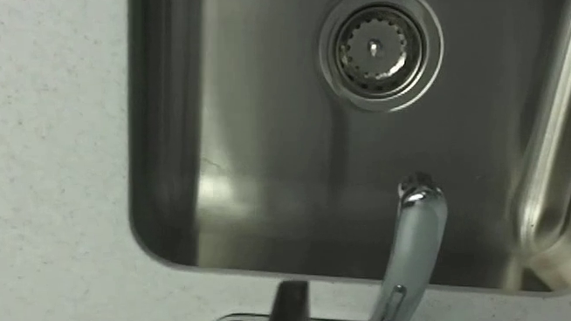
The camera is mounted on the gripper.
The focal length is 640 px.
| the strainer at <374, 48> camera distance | 61cm |
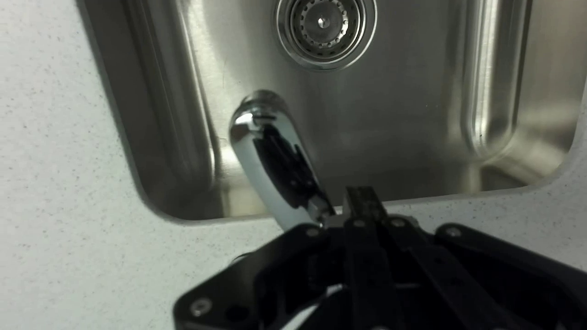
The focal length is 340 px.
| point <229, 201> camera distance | 37cm |
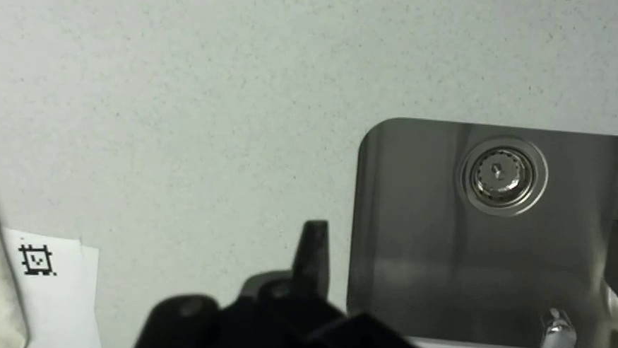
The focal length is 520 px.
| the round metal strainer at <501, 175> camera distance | 69cm |
